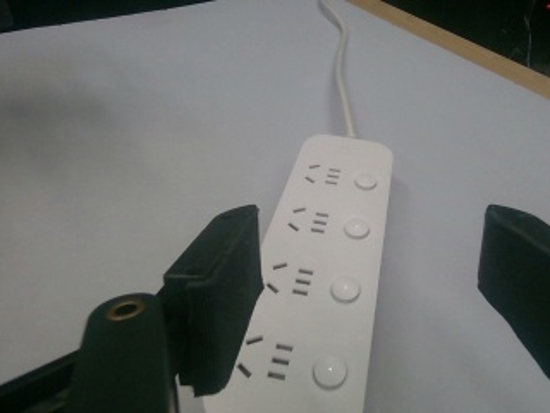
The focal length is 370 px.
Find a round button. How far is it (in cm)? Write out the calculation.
Position in the image: (329, 369)
Endpoints: (313, 372), (346, 372)
Size in the image = 346 − 313 = 33 px
Actual size ≈ 1.4 cm
Distance = focal length × actual size ÷ size in the image = 370 × 1.4 ÷ 33 = 15.7 cm
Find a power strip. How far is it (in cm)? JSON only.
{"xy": [301, 374], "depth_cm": 16.1}
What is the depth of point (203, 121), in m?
0.336
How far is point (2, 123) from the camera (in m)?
0.315
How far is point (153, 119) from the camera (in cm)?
33.4
